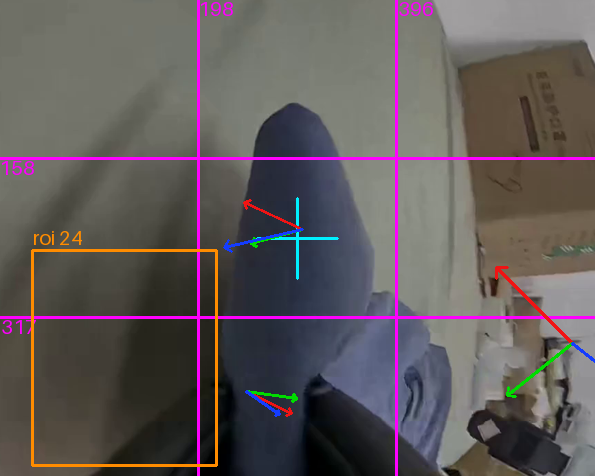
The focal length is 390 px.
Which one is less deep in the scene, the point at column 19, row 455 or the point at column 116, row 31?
The point at column 19, row 455 is closer to the camera.

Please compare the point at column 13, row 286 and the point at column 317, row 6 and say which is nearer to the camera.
The point at column 13, row 286 is nearer.

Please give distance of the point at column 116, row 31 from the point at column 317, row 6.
My estimate is 0.177 metres.

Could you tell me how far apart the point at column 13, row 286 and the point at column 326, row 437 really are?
That's roughly 0.080 metres.

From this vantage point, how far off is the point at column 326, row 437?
The depth is 0.077 metres.

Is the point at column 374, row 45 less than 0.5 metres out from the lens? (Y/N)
Y.

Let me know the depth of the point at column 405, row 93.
About 0.421 metres.

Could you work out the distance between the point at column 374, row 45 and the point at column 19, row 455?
Estimated: 0.387 metres.

